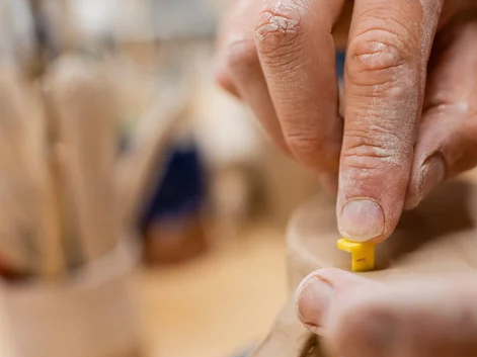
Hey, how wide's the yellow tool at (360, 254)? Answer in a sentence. Edge to edge, the yellow tool at (360, 254) spans 0.010 metres.
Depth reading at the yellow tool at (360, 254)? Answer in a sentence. The picture puts the yellow tool at (360, 254) at a depth of 0.307 metres.
